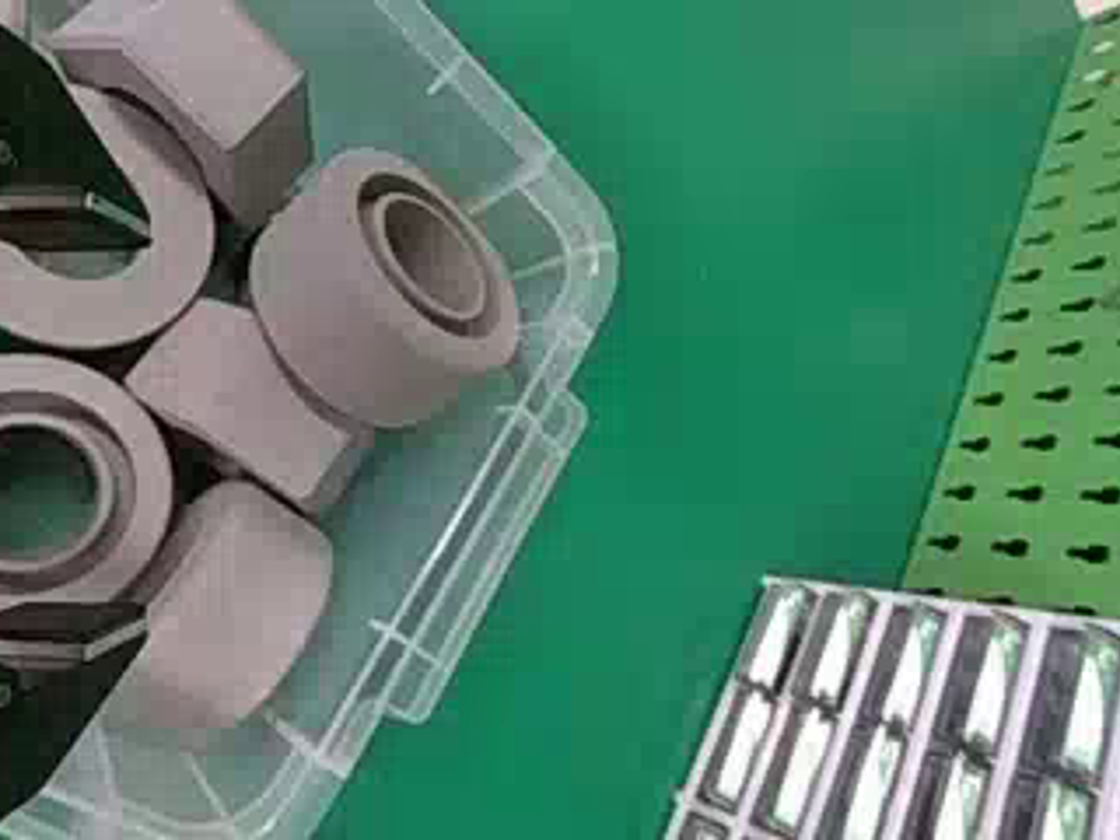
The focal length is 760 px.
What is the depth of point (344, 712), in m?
0.242
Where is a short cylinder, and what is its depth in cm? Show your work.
Position in the image: (257, 607)
Edge pixels: (192, 726), (274, 502)
Span in the image = √((274 - 192)² + (726 - 502)²) = 239 px
Real span ≈ 8.2 cm
Distance from the camera = focal length · real span / span in the image = 760 · 8.2 / 239 = 26.1 cm
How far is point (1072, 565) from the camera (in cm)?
54.3
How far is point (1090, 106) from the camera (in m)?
0.799
